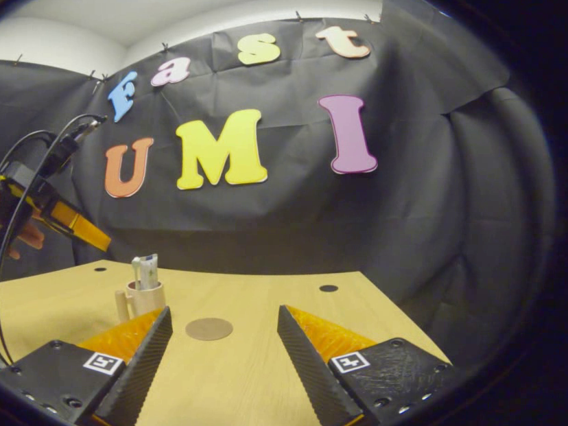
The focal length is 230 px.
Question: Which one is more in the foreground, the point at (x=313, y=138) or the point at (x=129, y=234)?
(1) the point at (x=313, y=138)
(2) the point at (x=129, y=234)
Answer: (1)

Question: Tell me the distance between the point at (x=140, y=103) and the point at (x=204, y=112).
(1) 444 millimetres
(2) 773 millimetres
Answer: (1)

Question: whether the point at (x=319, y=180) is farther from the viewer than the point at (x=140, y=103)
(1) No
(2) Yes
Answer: (1)

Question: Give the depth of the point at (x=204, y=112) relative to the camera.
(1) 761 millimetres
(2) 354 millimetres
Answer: (1)

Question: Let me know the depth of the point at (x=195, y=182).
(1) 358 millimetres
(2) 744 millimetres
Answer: (2)

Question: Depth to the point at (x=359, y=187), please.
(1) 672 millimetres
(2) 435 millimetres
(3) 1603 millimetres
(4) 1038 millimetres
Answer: (1)

